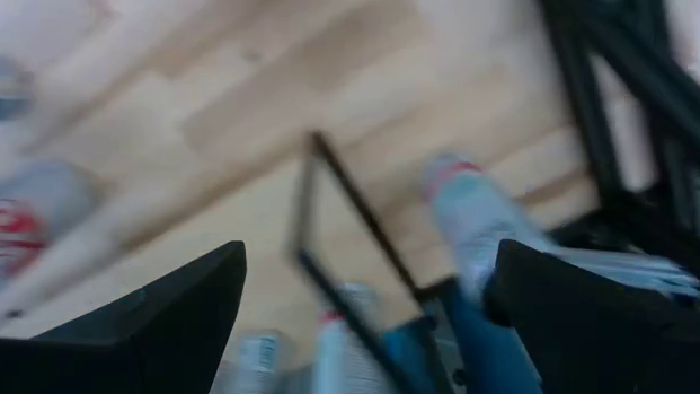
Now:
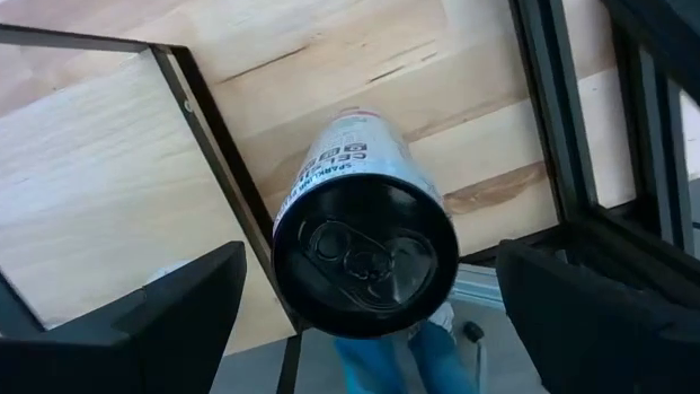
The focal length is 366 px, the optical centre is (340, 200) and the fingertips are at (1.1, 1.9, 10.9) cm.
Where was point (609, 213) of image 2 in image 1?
[637, 199]
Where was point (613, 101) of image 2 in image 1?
[636, 115]
